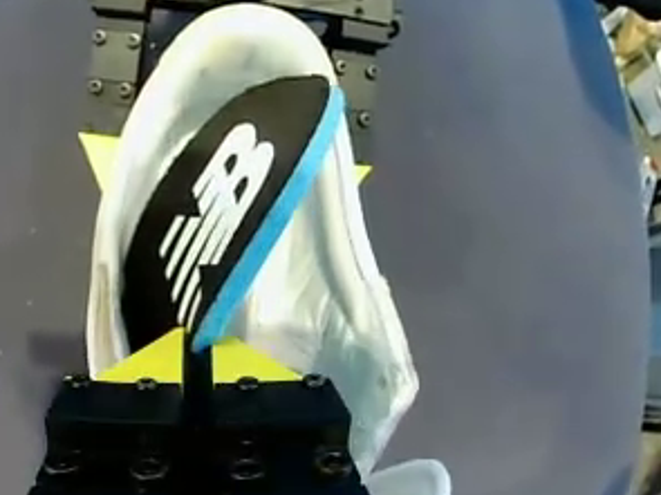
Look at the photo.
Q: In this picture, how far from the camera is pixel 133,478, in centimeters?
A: 6.8 cm
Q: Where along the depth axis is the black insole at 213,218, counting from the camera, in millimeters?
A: 115 mm
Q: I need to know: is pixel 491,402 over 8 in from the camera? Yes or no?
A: yes
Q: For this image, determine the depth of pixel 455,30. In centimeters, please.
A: 30.1 cm
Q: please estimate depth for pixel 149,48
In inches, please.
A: 6.8 in
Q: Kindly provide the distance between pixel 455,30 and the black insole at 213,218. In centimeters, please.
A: 26.2 cm
